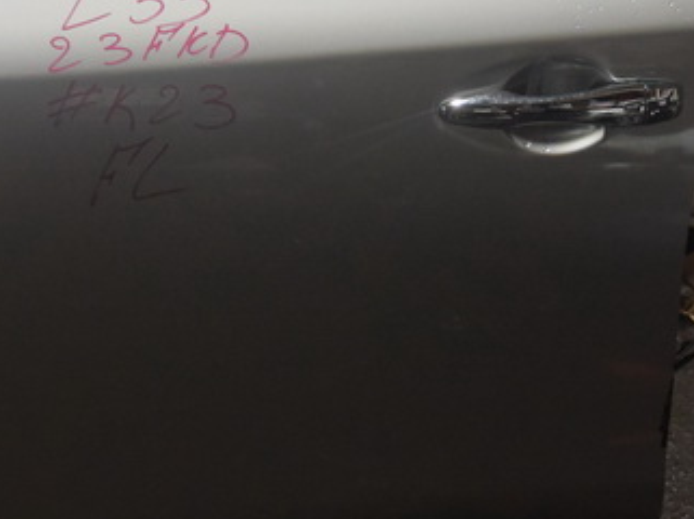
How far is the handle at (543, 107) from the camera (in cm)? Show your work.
Endpoints: (440, 107), (681, 101)
True size ≈ 22.7 cm
Size in the image = √((681 - 440)² + (107 - 101)²) = 241 px
Focal length ≈ 1730 px
Distance from the camera = focal length · true size / size in the image = 1730 · 22.7 / 241 = 163.0 cm
